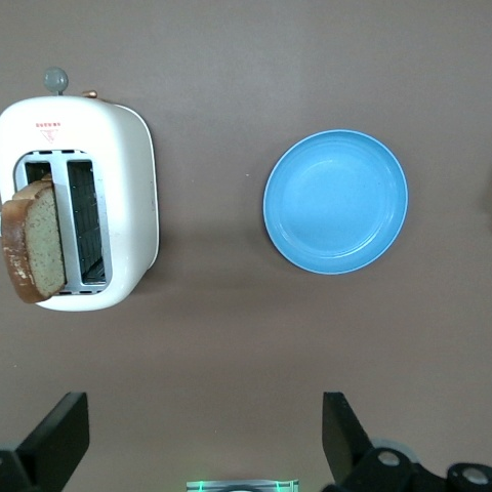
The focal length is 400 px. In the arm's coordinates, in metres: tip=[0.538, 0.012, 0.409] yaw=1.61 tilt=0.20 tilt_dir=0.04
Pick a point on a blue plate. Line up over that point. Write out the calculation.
Blue plate: pixel (336, 192)
Going straight down, the gripper lands at: (224, 211)
Offset right in the picture ~ 0.159 m
Offset up in the picture ~ 0.025 m
Picture right, in the arm's axes = (cos(yaw), sin(yaw)) = (cos(1.61), sin(1.61)) = (-0.039, 0.999)
Picture up, in the arm's axes = (-sin(yaw), cos(yaw)) = (-0.999, -0.039)
Move = offset right * picture right + offset up * picture up = 0.159 * (-0.039, 0.999) + 0.025 * (-0.999, -0.039) = (-0.031, 0.158) m
New position = tip + move = (0.538, 0.012) + (-0.031, 0.158) = (0.507, 0.170) m
Length of the move = sqrt((-0.031)**2 + 0.158**2) = 0.161 m
Lined up before the move (within 0.02 m)? 0.161 >= 0.02, so no
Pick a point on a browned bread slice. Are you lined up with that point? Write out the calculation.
Browned bread slice: pixel (29, 215)
Going straight down, the gripper lands at: (224, 211)
Offset right in the picture ~ -0.165 m
Offset up in the picture ~ 0.042 m
Picture right, in the arm's axes = (cos(yaw), sin(yaw)) = (cos(1.61), sin(1.61)) = (-0.039, 0.999)
Picture up, in the arm's axes = (-sin(yaw), cos(yaw)) = (-0.999, -0.039)
Move = offset right * picture right + offset up * picture up = -0.165 * (-0.039, 0.999) + 0.042 * (-0.999, -0.039) = (-0.036, -0.166) m
New position = tip + move = (0.538, 0.012) + (-0.036, -0.166) = (0.502, -0.154) m
Length of the move = sqrt((-0.036)**2 + (-0.166)**2) = 0.170 m
Lined up (within 0.02 m)? 0.170 >= 0.02, so no
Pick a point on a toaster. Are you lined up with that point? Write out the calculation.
Toaster: pixel (90, 142)
Going straight down, the gripper lands at: (224, 211)
Offset right in the picture ~ -0.124 m
Offset up in the picture ~ 0.101 m
Picture right, in the arm's axes = (cos(yaw), sin(yaw)) = (cos(1.61), sin(1.61)) = (-0.039, 0.999)
Picture up, in the arm's axes = (-sin(yaw), cos(yaw)) = (-0.999, -0.039)
Move = offset right * picture right + offset up * picture up = -0.124 * (-0.039, 0.999) + 0.101 * (-0.999, -0.039) = (-0.096, -0.128) m
New position = tip + move = (0.538, 0.012) + (-0.096, -0.128) = (0.442, -0.116) m
Length of the move = sqrt((-0.096)**2 + (-0.128)**2) = 0.160 m
Lined up (within 0.02 m)? 0.160 >= 0.02, so no
